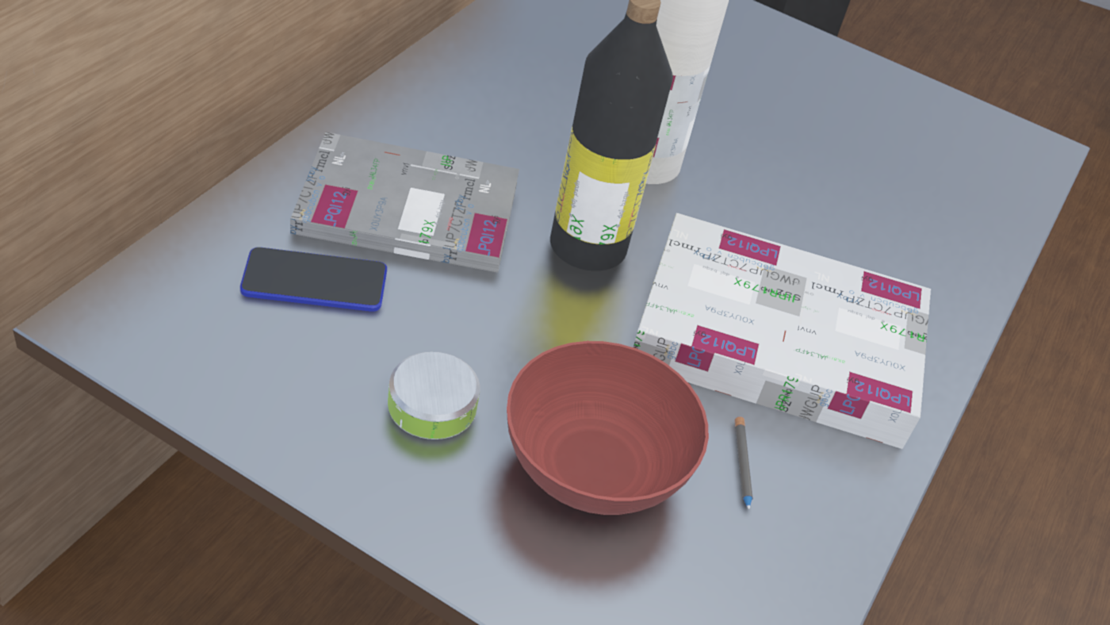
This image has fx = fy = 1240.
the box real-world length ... 0.3 m
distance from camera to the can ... 1.1 m
